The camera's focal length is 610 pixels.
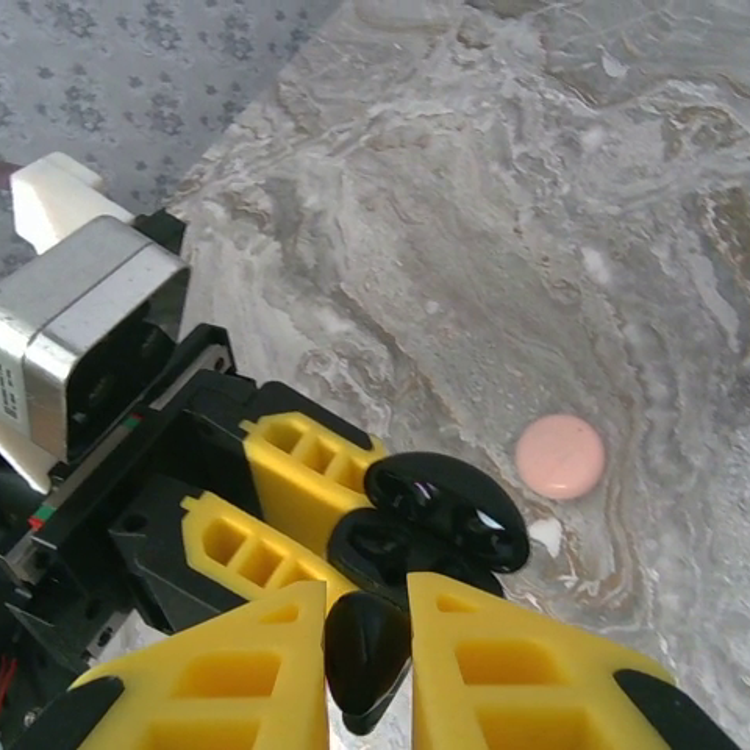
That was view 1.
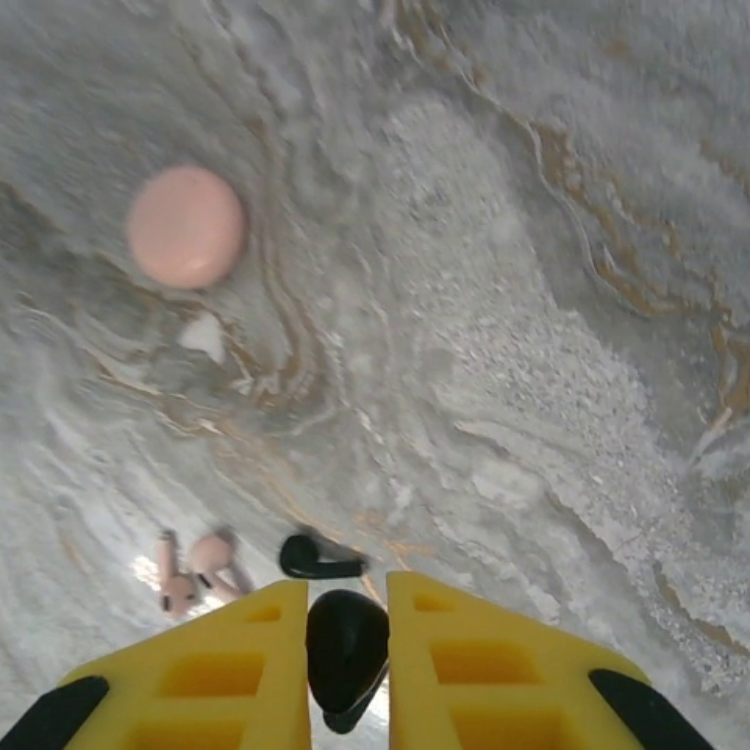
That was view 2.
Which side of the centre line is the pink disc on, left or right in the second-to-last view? right
